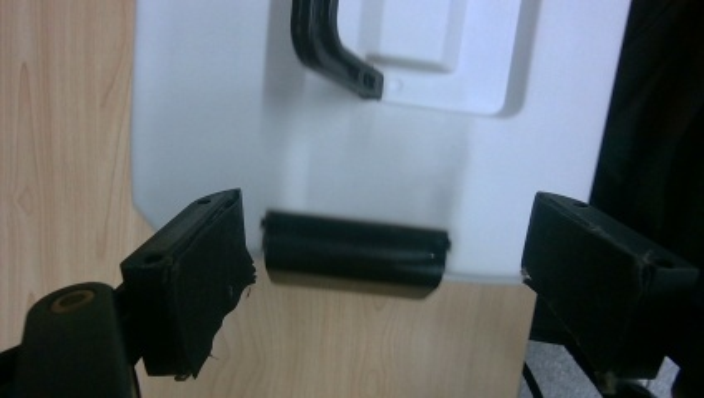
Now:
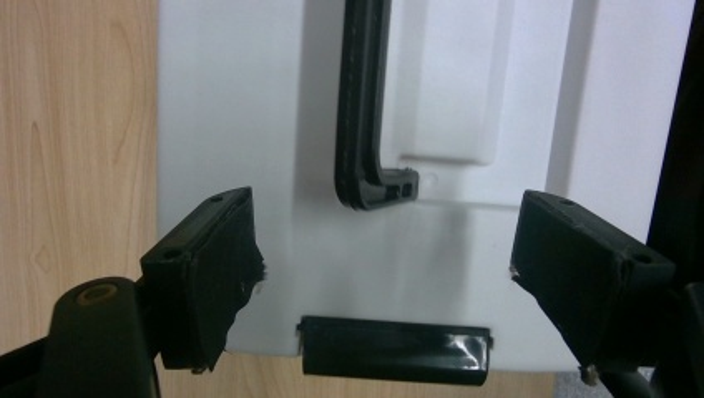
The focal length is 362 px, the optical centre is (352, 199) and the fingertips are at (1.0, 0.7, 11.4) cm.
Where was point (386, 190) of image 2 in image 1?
[347, 70]
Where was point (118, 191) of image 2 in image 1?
[105, 135]
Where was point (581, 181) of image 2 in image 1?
[538, 94]
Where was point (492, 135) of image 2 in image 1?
[455, 40]
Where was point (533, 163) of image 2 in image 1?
[494, 71]
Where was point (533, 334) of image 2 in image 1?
[490, 240]
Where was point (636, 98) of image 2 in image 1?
[591, 13]
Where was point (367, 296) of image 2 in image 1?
[330, 192]
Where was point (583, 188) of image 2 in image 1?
[540, 98]
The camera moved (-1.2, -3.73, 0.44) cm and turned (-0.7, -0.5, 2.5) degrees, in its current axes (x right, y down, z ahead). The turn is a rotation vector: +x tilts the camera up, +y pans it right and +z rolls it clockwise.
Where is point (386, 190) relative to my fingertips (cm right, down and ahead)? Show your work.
Same point in image 1: (347, 70)
Lens distortion: small
With the camera's turn undone = (347, 70) rotated by (0.7, 0.5, -2.5) degrees = (344, 65)
Shift in y = 65 − 190 = -125 px
Pixels from centre = 65 − 199 = -134 px
Depth = (focal length × move down − pixels from centre × move ahead) ÷ shift = (362 × (-3.73) − (-134) × 0.44) ÷ (-125) = (-1350.26 − (-58.96)) ÷ (-125) = -1291.3 ÷ (-125) = 10.3 cm
Right of the camera = (x − centre x) × depth ÷ focal length = (386 − 352) × 10.3 ÷ 362 = 1.0 cm
Down from the camera = (y − centre y) × depth ÷ focal length = (190 − 199) × 10.3 ÷ 362 = -0.3 cm
Offset = (right, down, depth) − fingertips = (1.0, -0.3, 10.3) − (1.0, 0.7, 11.4) = (0.0, -1.0, -1.1) cm
Between the fingers? maybe
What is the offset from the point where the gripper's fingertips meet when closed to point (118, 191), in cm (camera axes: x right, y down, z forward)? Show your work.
Same point in image 1: (105, 135)
Lens distortion: small
With the camera's turn undone = (105, 135) rotated by (0.7, 0.5, -2.5) degrees = (106, 142)
Shift in y = 142 − 191 = -49 px
Pixels from centre = 142 − 199 = -57 px
Depth = (focal length × move down − pixels from centre × move ahead) ÷ shift = (362 × (-3.73) − (-57) × 0.44) ÷ (-49) = (-1350.26 − (-25.08)) ÷ (-49) = -1325.18 ÷ (-49) = 27.0 cm
Right of the camera = (x − centre x) × depth ÷ focal length = (118 − 352) × 27.0 ÷ 362 = -17.5 cm
Down from the camera = (y − centre y) × depth ÷ focal length = (191 − 199) × 27.0 ÷ 362 = -0.6 cm
Offset = (right, down, depth) − fingertips = (-17.5, -0.6, 27.0) − (1.0, 0.7, 11.4) = (-18.5, -1.3, 15.6) cm
Between the fingers? no
